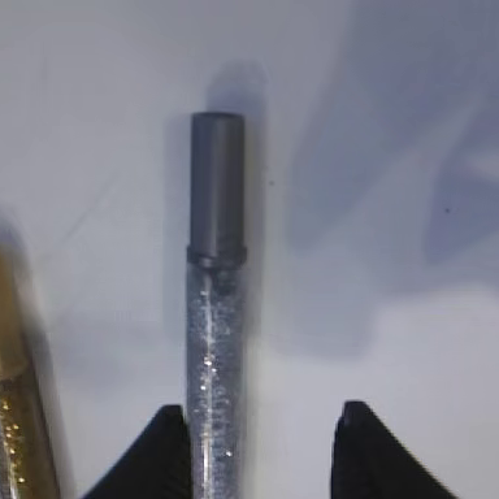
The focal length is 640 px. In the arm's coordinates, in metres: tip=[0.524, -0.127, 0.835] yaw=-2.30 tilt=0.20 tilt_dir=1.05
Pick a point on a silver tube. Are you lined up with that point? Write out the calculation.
Silver tube: pixel (212, 377)
Where the gripper would land: (288, 314)
Error right in the picture ≈ -0.018 m
Error up in the picture ≈ -0.013 m
Picture right, in the arm's axes = (cos(yaw), sin(yaw)) = (cos(-2.30), sin(-2.30)) = (-0.666, -0.746)
Picture up, in the arm's axes = (-sin(yaw), cos(yaw)) = (0.746, -0.666)
Move = error right * picture right + error up * picture up = -0.018 * (-0.666, -0.746) + (-0.013) * (0.746, -0.666) = (0.002, 0.022) m
New position = tip + move = (0.524, -0.127) + (0.002, 0.022) = (0.526, -0.105) m
Length of the move = sqrt(0.002^2 + 0.022^2) = 0.022 m
Lined up (within 0.02 m)? 0.022 >= 0.02, so no
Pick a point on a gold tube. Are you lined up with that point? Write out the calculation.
Gold tube: pixel (5, 404)
Where the gripper would land: (288, 314)
Error right in the picture ≈ -0.070 m
Error up in the picture ≈ -0.024 m
Picture right, in the arm's axes = (cos(yaw), sin(yaw)) = (cos(-2.30), sin(-2.30)) = (-0.666, -0.746)
Picture up, in the arm's axes = (-sin(yaw), cos(yaw)) = (0.746, -0.666)
Move = error right * picture right + error up * picture up = -0.070 * (-0.666, -0.746) + (-0.024) * (0.746, -0.666) = (0.029, 0.068) m
New position = tip + move = (0.524, -0.127) + (0.029, 0.068) = (0.553, -0.059) m
Length of the move = sqrt(0.029^2 + 0.068^2) = 0.074 m
Lined up (within 0.02 m)? 0.074 >= 0.02, so no
